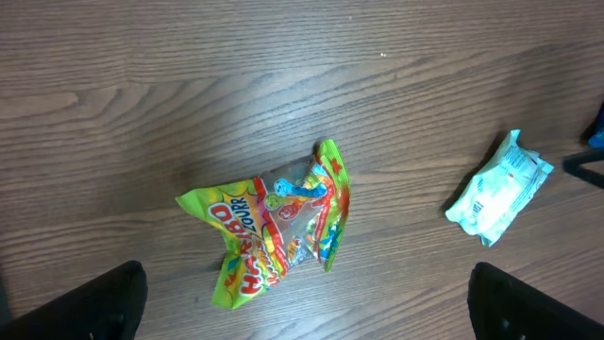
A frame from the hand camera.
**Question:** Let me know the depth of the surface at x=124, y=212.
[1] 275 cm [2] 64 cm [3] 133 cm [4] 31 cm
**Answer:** 4

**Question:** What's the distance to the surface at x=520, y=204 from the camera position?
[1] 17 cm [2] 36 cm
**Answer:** 2

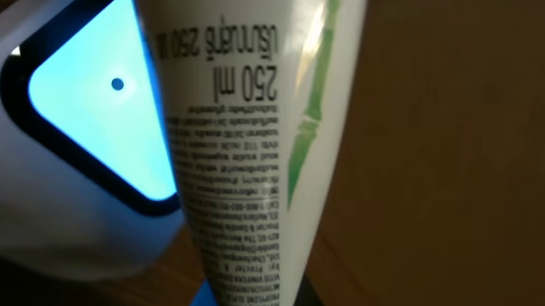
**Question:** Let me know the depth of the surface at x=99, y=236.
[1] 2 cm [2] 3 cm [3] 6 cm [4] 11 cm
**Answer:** 4

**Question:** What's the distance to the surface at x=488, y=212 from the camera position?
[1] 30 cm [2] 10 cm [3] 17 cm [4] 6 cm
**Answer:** 1

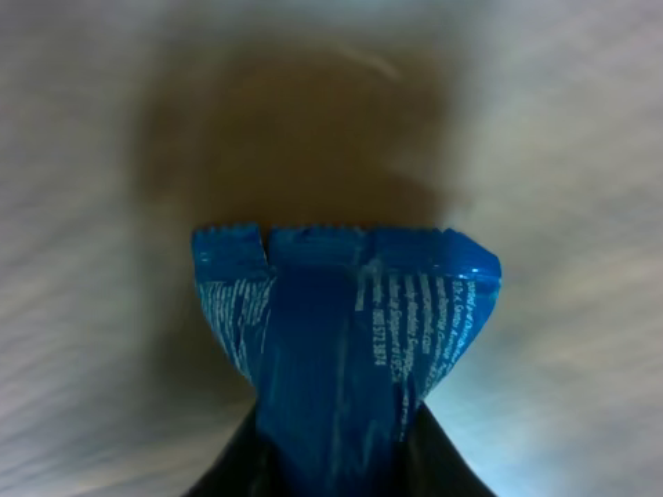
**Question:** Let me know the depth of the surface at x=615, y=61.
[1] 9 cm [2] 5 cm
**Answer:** 1

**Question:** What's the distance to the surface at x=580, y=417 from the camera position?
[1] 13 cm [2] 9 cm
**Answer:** 1

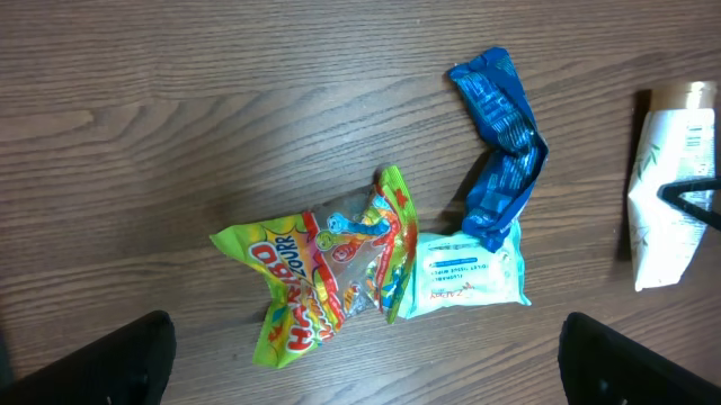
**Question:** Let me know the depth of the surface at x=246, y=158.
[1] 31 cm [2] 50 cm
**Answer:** 1

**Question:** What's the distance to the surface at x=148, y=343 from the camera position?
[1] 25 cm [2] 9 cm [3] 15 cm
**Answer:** 2

